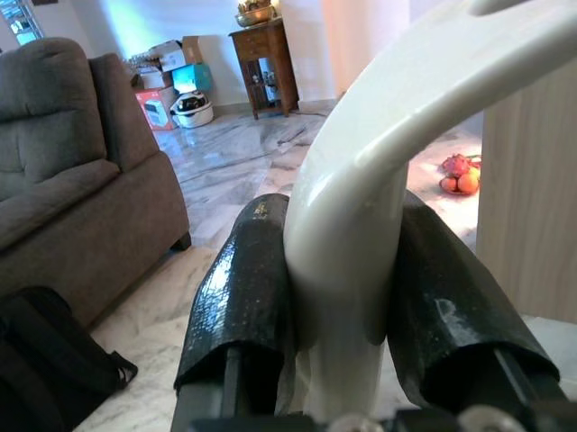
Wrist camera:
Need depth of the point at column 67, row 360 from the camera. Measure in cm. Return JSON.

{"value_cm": 98.3}

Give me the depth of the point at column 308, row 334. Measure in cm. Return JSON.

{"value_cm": 7.3}

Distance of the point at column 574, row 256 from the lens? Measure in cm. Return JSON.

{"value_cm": 82.1}

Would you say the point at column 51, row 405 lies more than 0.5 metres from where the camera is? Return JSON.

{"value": true}

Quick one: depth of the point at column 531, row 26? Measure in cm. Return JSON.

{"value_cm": 6.2}

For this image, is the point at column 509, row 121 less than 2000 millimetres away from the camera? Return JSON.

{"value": true}

